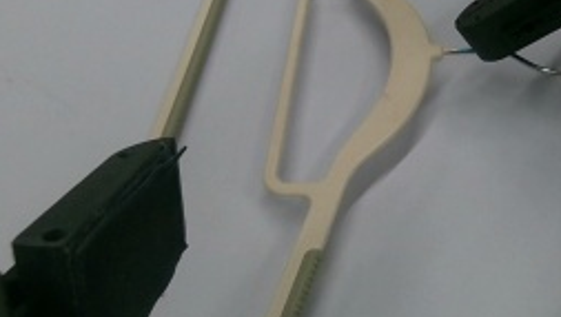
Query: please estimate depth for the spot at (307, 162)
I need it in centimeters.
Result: ~21.5 cm
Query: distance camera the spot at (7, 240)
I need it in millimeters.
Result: ~208 mm
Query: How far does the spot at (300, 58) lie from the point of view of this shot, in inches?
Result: ~10.0 in
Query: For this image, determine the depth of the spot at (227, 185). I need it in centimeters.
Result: ~21.2 cm
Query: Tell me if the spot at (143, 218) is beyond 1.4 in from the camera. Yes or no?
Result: yes
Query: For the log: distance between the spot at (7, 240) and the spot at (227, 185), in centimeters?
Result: ~9.0 cm
